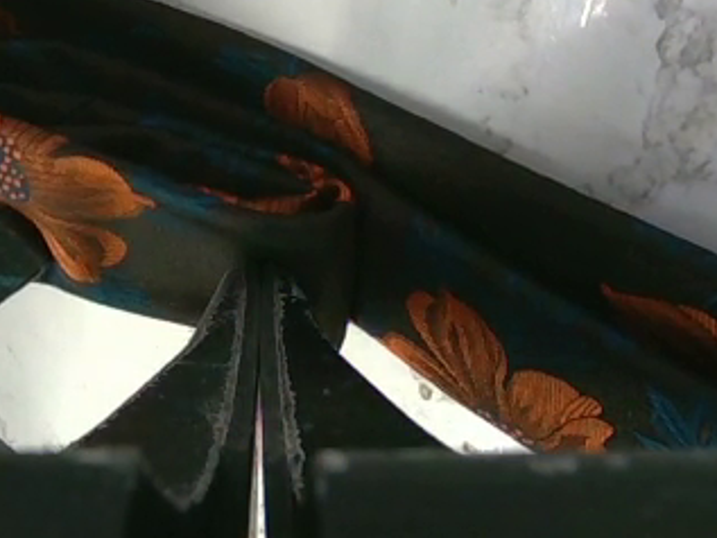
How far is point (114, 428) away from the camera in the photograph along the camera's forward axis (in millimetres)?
85

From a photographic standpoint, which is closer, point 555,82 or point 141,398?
point 141,398

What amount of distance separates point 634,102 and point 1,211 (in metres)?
0.103

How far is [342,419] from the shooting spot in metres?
0.087

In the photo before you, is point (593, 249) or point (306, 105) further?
point (306, 105)

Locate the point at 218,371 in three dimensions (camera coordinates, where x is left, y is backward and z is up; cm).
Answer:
(1.6, -10.0, -1.1)

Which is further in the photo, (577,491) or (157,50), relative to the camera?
(157,50)

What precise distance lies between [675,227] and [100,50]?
100mm

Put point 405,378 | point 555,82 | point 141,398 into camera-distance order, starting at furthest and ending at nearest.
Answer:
point 405,378
point 555,82
point 141,398

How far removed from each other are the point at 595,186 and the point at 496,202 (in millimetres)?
13

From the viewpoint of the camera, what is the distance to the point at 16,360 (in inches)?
11.10

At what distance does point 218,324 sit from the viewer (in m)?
0.117

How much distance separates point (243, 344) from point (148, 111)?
57 millimetres

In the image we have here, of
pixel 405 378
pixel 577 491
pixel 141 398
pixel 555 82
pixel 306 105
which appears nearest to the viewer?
pixel 577 491

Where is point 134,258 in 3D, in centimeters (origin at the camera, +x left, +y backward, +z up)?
(3.7, -14.3, 0.2)

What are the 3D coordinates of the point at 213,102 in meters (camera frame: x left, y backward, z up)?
(0.025, -0.148, 0.028)

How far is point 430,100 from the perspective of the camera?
0.429ft

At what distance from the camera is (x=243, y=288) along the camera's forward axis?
5.24 inches

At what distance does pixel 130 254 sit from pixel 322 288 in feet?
0.106

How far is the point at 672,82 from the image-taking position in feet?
0.356

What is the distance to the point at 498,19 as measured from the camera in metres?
0.117

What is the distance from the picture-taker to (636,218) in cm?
11.9

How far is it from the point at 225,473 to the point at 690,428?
0.066 metres
